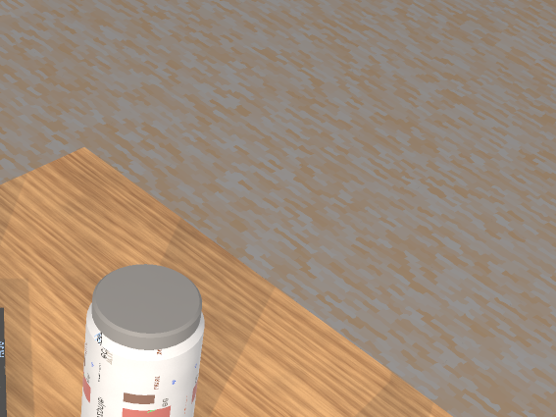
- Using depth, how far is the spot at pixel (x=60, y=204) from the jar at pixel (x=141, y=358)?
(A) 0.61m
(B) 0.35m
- (B)
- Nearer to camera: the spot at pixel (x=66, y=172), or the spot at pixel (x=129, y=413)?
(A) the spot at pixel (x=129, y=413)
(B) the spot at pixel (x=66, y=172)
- (A)
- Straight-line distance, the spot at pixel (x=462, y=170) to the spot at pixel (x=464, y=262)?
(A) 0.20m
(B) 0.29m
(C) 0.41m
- (B)
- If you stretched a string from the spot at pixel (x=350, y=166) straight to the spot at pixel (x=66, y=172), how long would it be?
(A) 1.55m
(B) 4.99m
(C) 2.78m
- (A)
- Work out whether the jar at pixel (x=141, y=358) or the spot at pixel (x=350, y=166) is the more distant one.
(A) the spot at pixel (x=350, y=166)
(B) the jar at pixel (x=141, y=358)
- (A)
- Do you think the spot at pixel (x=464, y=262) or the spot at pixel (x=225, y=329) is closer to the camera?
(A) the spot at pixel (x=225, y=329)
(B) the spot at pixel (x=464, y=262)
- (A)
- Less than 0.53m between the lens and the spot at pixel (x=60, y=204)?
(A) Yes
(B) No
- (B)
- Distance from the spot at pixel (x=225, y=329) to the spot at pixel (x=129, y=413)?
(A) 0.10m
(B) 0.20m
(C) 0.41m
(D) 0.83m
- (B)
